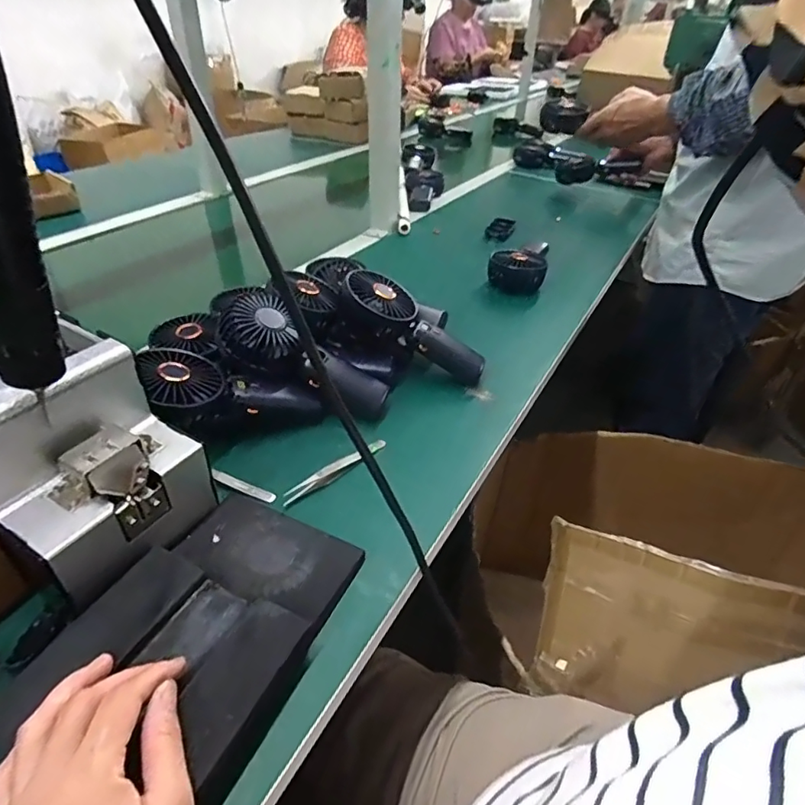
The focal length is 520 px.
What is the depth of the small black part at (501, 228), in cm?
93.9
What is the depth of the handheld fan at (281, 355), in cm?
53.6
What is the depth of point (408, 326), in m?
0.566
